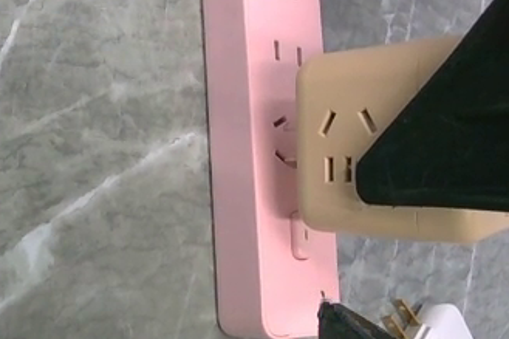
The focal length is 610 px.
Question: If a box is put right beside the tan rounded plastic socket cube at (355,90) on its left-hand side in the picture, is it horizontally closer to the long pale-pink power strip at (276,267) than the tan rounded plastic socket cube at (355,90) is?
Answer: yes

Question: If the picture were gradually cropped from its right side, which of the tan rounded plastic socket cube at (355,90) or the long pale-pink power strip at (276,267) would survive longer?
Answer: the long pale-pink power strip

